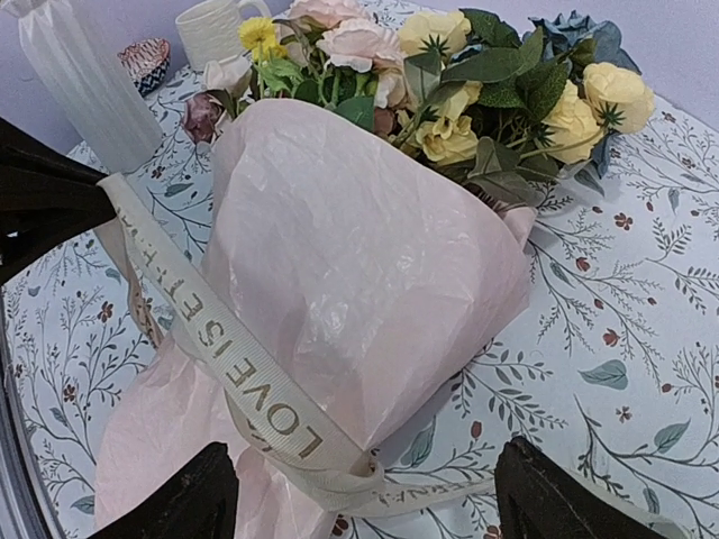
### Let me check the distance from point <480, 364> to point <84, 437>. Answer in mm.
287 mm

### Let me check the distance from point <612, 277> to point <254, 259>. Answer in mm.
228 mm

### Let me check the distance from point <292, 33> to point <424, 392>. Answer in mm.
278 mm

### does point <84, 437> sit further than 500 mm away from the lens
no

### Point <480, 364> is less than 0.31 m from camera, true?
yes

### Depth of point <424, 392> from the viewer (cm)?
14.6 cm

